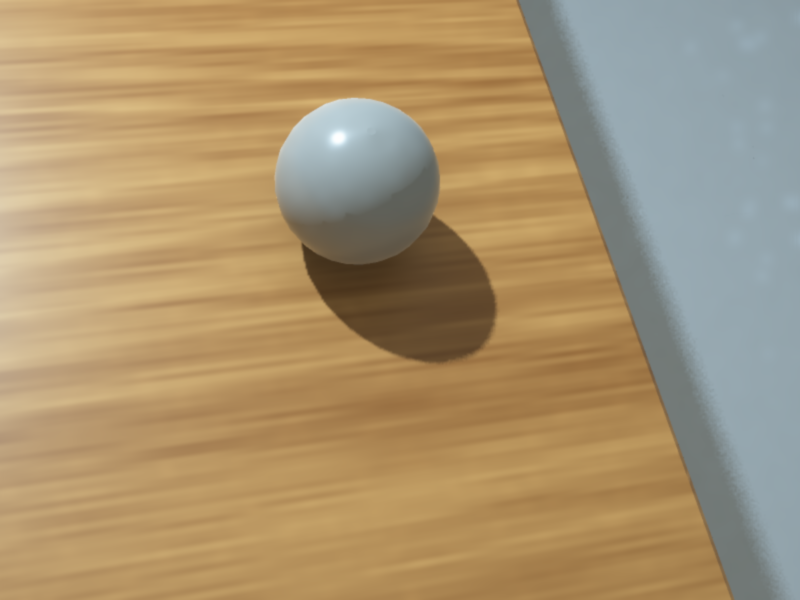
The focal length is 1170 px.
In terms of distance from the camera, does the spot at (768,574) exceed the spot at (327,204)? yes
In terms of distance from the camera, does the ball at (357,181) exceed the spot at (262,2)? no
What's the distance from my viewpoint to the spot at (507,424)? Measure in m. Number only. 0.300
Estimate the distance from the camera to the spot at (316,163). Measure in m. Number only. 0.283
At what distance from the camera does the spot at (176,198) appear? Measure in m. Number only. 0.315
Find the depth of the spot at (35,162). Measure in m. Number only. 0.312
